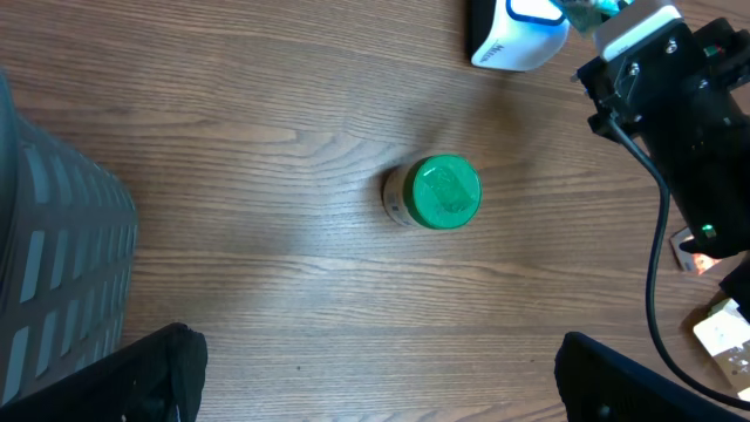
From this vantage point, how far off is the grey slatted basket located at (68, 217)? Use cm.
Around 17.5 centimeters.
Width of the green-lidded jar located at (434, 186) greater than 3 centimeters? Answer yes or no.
yes
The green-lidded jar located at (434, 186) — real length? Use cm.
9.3 centimeters or so.
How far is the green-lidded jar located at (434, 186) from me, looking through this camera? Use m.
It's roughly 0.321 meters from the lens.
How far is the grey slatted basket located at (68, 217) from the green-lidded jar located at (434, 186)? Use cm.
approx 24.2 centimeters
